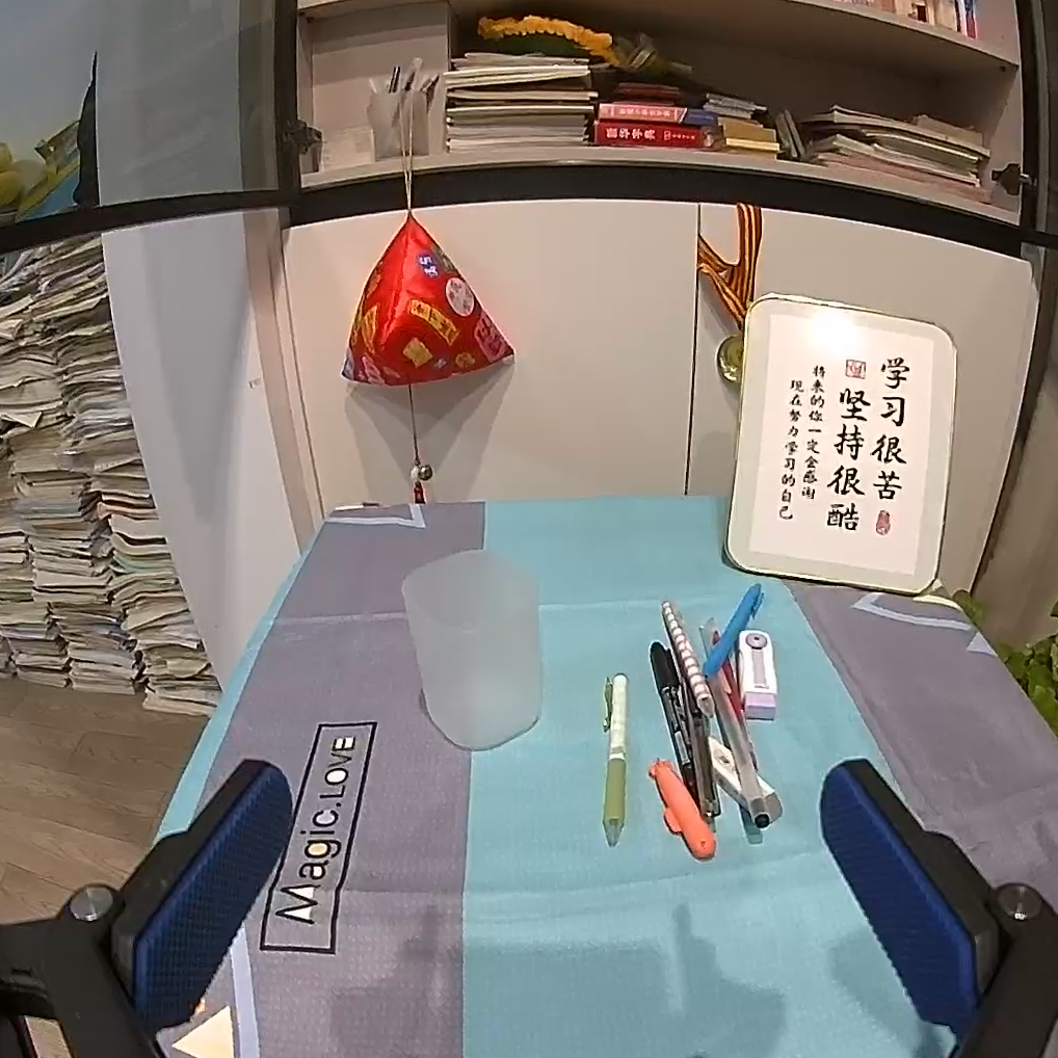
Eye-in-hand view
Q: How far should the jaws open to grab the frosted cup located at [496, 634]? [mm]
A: Something like 68mm.
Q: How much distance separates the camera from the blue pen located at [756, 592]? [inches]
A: I'd estimate 19.0in.
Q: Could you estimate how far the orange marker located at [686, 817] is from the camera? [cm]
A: Maybe 31.1cm.
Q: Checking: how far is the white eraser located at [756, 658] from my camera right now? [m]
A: Roughly 0.412m.
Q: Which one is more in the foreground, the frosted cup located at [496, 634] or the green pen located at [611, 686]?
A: The nearer one is the frosted cup.
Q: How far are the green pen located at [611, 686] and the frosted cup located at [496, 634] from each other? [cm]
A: That's roughly 10.9cm.
